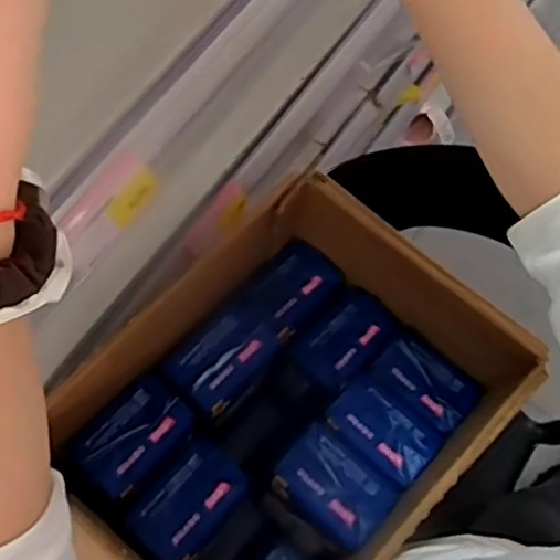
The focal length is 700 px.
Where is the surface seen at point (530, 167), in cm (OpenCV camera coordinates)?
(12.4, -5.6, 34.3)

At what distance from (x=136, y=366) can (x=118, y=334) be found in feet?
0.107

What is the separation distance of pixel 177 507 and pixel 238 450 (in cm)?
14.2

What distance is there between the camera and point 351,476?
543 millimetres

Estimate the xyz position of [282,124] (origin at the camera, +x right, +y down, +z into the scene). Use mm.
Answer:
(2, -136, 608)

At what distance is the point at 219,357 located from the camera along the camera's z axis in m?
0.566

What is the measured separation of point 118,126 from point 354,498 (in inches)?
12.78

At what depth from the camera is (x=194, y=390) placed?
553 millimetres

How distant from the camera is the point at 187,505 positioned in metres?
0.524

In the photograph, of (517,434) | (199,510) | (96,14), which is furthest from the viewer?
(517,434)

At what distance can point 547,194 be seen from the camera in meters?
0.347

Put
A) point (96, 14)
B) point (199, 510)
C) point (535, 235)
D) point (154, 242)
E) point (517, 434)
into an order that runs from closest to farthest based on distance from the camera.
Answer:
point (535, 235)
point (96, 14)
point (199, 510)
point (154, 242)
point (517, 434)

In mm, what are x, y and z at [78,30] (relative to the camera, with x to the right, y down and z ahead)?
(-132, -164, 452)

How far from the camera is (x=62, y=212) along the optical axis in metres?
0.385

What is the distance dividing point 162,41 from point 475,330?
1.057ft

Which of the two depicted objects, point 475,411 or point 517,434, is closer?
point 475,411

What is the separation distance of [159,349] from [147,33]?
229 mm

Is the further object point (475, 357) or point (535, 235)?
point (475, 357)

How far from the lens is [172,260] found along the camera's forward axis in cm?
59.2

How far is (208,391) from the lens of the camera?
0.557 metres

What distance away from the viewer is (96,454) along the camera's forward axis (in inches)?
20.24

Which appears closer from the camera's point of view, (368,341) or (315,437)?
(315,437)

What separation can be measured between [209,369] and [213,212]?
13.6cm
